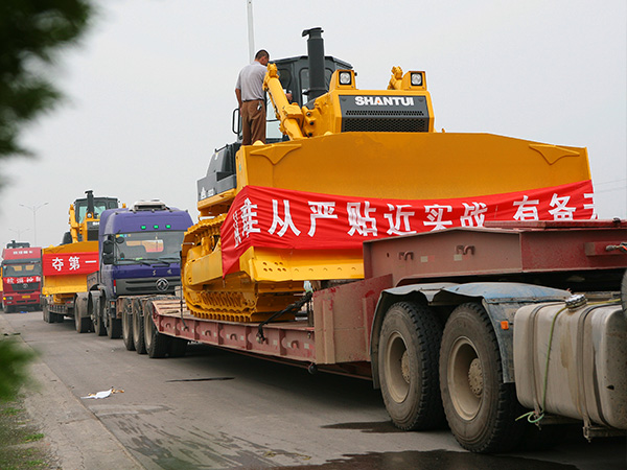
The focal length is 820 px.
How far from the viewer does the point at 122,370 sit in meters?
13.8

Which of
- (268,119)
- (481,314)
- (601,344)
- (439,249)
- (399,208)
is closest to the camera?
(601,344)

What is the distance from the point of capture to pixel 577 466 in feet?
18.7

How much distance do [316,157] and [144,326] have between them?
329 inches

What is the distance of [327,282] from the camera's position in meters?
9.77

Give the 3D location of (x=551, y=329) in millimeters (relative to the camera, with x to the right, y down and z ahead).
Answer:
(1541, 613, 5312)

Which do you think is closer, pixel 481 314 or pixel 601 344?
pixel 601 344

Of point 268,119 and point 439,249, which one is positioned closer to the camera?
point 439,249

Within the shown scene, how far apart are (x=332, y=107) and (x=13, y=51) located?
907 centimetres

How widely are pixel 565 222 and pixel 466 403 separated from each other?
1616 mm

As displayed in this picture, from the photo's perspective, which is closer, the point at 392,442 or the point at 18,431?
the point at 392,442

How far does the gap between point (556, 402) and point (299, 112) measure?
6.86 meters

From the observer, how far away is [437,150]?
400 inches

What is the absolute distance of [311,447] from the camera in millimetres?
6746

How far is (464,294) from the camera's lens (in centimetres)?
615

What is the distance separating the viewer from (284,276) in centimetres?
952

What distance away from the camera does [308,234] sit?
9703mm

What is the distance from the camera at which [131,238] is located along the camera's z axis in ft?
65.2

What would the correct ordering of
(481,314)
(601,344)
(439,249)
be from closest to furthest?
1. (601,344)
2. (481,314)
3. (439,249)

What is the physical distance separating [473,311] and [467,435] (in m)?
0.95

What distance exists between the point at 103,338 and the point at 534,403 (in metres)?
18.4

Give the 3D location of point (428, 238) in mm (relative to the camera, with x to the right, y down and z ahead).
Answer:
(1047, 33, 7430)

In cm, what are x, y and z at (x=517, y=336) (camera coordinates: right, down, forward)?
(141, 70, 564)
